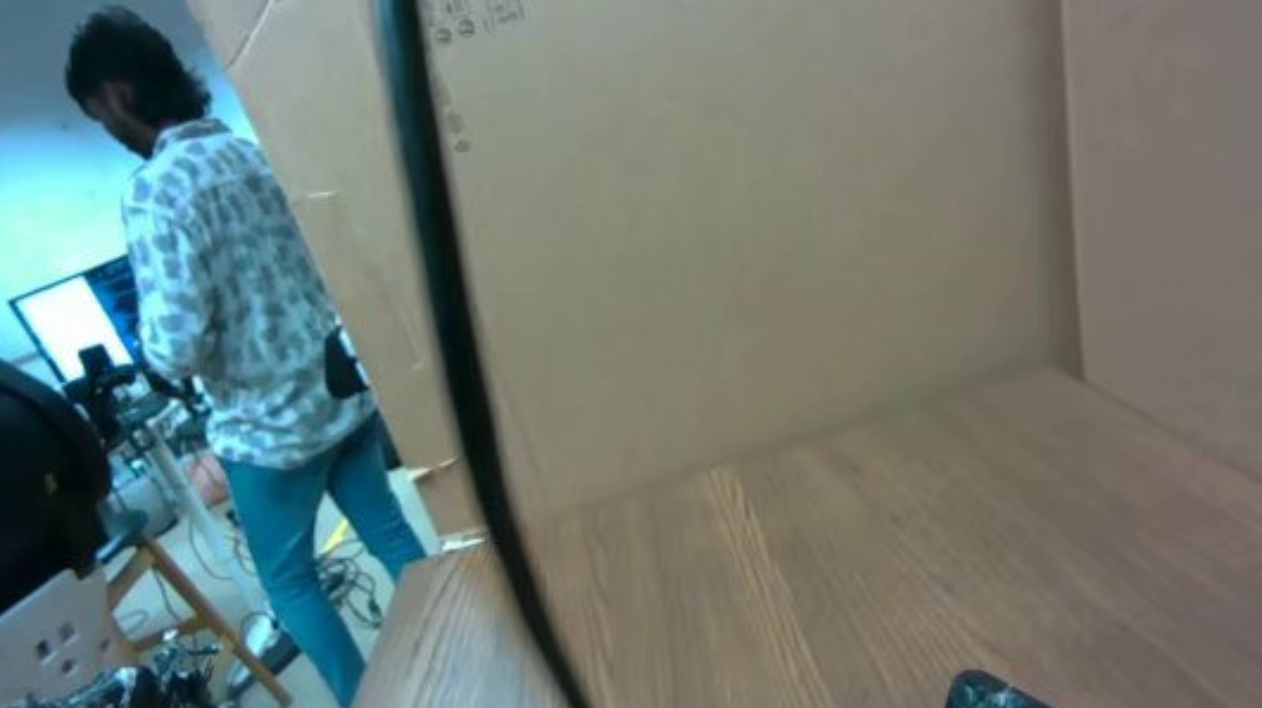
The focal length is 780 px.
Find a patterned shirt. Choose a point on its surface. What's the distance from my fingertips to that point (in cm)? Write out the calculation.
Where the fingertips would meet: at (568, 707), depth ≈ 9.5 cm
Patterned shirt: at (238, 319), depth ≈ 154.2 cm
Ahead = object depth - fingertip depth = 154.2 - 9.5 = 144.7 cm
Right of the fingertips ≈ -66.2 cm
Down from the fingertips ≈ -24.3 cm
Straight-line distance = √(ahead² + right² + down²) = √(144.7² + (-66.2)² + (-24.3)²) = 161.0 cm
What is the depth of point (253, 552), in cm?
182.6
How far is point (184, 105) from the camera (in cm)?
158.5
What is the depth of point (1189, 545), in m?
0.569
